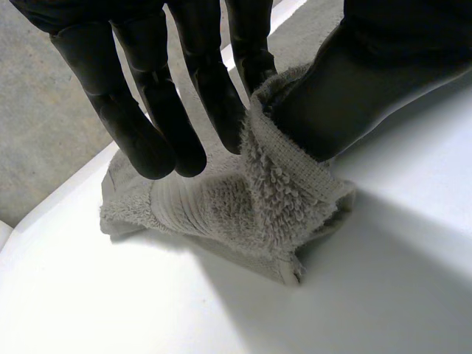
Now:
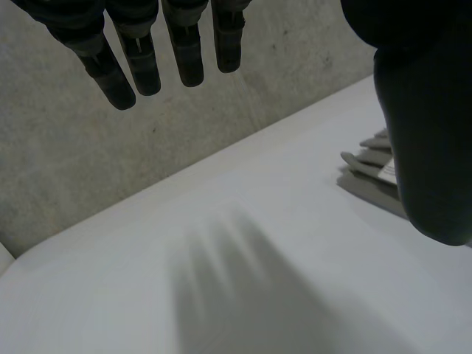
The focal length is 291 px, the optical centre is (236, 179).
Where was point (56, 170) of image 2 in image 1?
[24, 142]
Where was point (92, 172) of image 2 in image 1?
[58, 137]
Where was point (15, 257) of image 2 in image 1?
[13, 227]
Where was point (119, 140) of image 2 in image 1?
[74, 101]
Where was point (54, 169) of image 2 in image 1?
[21, 141]
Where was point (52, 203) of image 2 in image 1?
[31, 173]
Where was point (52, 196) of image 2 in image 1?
[28, 166]
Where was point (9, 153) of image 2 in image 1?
out of view
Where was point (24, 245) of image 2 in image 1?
[18, 215]
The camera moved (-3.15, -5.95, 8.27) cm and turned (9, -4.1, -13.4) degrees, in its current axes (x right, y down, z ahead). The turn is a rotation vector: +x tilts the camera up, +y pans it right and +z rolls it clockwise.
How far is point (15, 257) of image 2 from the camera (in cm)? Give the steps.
Same point in image 1: (13, 227)
Lens distortion: small
With the camera's turn undone = (13, 227) rotated by (-9, 4.1, 13.4) degrees = (30, 221)
Disparity in y = 221 - 257 = -36 px
Pixels from centre = 221 - 179 = 42 px
Depth = (focal length × move down - pixels from centre × move ahead) / disparity = (291 × (-5.95) - 42 × 8.27) / (-36) = (-1731.45 - 347.34) / (-36) = -2078.79 / (-36) = 57.7 cm
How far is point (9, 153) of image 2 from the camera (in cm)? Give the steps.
Same point in image 1: out of view, so can't triangulate
Depth by eye ≈ 53.1 cm
